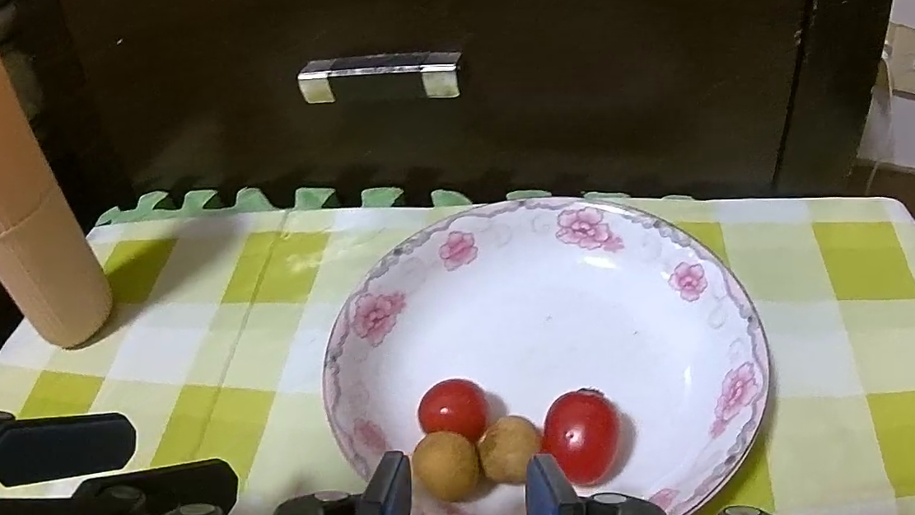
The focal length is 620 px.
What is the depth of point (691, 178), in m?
0.33
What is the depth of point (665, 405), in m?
0.25
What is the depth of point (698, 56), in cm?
28.1
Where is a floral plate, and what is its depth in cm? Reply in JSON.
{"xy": [534, 301], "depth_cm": 29.5}
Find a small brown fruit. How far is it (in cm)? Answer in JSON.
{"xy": [511, 439], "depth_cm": 22.2}
